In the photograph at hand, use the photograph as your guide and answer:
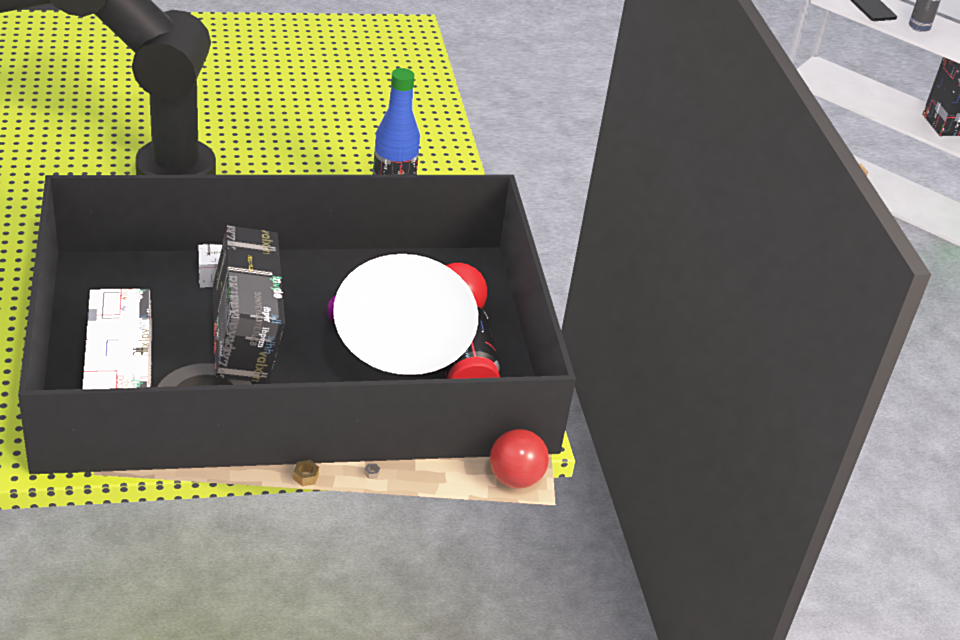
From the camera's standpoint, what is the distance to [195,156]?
6.472ft

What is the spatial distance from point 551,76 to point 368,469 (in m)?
2.425

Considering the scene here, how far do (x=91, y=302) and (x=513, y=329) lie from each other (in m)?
0.526

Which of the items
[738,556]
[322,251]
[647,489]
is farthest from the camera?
[647,489]

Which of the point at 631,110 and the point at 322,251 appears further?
the point at 631,110

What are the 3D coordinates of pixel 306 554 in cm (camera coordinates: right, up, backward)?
(-30.6, -41.4, -251.1)

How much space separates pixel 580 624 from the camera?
2.459 m

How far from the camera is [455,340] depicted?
170.7 cm

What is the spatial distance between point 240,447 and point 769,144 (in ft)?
2.728

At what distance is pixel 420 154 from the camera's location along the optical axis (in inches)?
83.48

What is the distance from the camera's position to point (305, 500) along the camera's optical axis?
2.607 metres

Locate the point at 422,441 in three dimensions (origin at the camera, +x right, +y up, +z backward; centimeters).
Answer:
(-6.6, -13.9, -162.2)

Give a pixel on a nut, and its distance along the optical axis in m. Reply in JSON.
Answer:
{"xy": [306, 477], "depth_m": 1.582}

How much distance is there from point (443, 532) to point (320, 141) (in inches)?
32.28

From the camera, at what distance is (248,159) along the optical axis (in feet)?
6.765

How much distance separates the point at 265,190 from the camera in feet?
6.033

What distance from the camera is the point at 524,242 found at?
1808 millimetres

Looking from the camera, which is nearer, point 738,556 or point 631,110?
point 738,556

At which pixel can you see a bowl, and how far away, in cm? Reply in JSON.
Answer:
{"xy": [405, 314], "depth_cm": 173.2}
